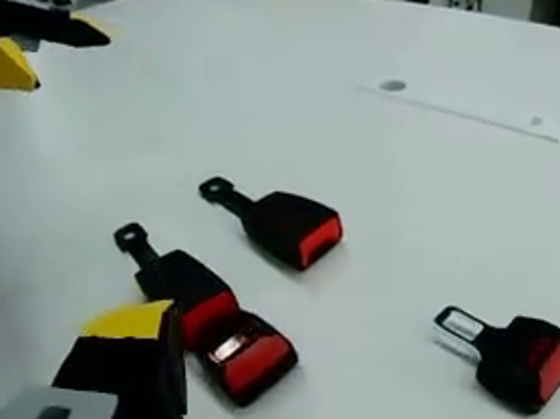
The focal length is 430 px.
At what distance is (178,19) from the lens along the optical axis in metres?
1.256

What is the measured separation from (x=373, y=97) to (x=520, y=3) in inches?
108.98

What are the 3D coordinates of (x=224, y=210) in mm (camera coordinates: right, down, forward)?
(-53, 2, 408)

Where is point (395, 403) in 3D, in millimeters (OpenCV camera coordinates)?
(59, 117, 228)

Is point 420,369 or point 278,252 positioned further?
point 278,252

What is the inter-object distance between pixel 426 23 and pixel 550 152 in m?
0.680

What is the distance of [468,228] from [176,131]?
1.294 feet

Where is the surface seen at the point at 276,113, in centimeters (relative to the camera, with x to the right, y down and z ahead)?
(-0.6, -12.8, 57.2)

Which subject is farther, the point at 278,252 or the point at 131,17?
the point at 131,17

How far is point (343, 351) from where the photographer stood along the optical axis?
26.7cm

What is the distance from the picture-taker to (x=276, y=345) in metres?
0.251

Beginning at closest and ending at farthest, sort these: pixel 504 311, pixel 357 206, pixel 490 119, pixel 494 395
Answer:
pixel 494 395 → pixel 504 311 → pixel 357 206 → pixel 490 119

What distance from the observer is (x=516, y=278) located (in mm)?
283

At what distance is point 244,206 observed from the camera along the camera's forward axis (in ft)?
1.298

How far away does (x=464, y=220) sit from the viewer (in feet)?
1.140

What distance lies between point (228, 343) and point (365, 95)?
0.451m

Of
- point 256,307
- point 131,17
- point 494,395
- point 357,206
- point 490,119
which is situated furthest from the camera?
point 131,17

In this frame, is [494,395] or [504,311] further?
[504,311]

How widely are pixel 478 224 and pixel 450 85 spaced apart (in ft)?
1.128

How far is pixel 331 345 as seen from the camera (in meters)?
0.272

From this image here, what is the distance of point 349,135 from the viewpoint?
19.69 inches

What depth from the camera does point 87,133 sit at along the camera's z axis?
1.951 ft

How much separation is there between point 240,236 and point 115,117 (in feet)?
1.241
